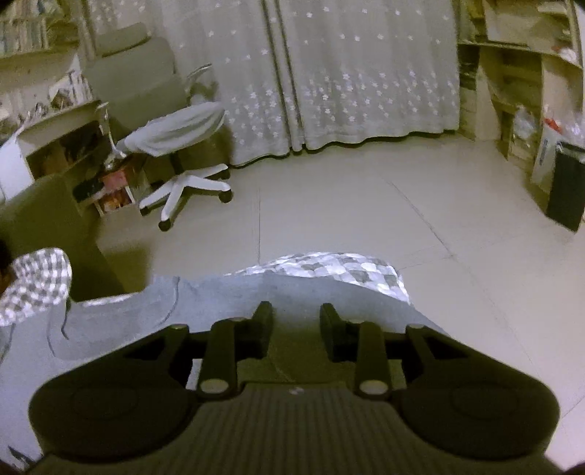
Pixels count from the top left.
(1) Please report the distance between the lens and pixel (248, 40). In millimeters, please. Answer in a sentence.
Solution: The z-distance from the camera to pixel (248, 40) is 1202mm.
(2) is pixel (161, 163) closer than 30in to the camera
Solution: No.
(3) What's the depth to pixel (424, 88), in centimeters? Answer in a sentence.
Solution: The camera is separated from pixel (424, 88) by 139.5cm.
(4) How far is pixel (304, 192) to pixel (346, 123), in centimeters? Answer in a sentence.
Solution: In the real scene, pixel (304, 192) and pixel (346, 123) are separated by 60.5cm, point to point.
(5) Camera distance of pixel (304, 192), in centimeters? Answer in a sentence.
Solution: The depth of pixel (304, 192) is 125.4cm.
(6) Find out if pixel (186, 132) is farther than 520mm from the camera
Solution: Yes.
